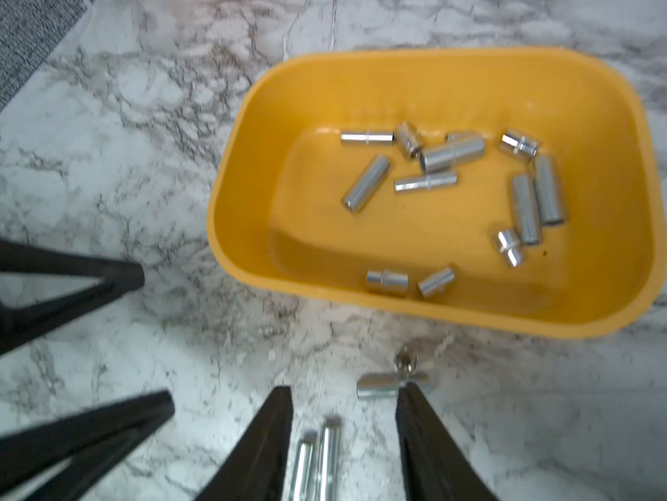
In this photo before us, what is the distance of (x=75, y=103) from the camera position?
14.58 inches

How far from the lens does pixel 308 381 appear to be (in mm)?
204

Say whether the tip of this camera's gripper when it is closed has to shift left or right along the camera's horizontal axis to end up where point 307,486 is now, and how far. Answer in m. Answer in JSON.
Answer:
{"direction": "left", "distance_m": 0.021}

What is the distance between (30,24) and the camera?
0.406 metres

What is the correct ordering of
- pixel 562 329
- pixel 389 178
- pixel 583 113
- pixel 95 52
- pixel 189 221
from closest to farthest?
pixel 562 329 → pixel 583 113 → pixel 389 178 → pixel 189 221 → pixel 95 52

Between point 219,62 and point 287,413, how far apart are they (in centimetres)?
37.5

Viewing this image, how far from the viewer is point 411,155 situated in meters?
0.228

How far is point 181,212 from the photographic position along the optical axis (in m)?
0.278

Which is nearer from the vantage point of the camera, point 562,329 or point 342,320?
point 562,329

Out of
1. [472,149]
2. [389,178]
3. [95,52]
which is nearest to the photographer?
[472,149]

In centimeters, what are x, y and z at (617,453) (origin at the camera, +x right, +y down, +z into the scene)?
(16.2, 10.8, 15.5)

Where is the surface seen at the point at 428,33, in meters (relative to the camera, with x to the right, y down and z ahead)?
(0.100, -0.212, 0.285)

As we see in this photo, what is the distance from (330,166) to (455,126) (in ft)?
0.358

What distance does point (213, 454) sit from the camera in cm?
20.3

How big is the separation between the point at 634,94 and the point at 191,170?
13.48 inches

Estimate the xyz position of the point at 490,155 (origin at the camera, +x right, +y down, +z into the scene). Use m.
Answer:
(0.128, -0.072, 0.221)

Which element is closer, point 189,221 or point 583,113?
point 583,113

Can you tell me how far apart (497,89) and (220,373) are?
0.280m

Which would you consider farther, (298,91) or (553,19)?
(553,19)

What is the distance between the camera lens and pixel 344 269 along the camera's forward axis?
8.76 inches

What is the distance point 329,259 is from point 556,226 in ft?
0.545

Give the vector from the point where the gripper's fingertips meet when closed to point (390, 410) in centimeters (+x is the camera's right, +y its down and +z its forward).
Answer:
(3.3, 5.0, 9.1)

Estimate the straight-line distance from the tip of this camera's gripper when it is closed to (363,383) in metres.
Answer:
0.102

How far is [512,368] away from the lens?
0.585 ft

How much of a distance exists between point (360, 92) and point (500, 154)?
12.2 cm

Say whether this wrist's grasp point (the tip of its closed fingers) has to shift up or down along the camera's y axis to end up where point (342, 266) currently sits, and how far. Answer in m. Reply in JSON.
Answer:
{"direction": "up", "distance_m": 0.037}

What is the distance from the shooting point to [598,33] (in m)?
0.241
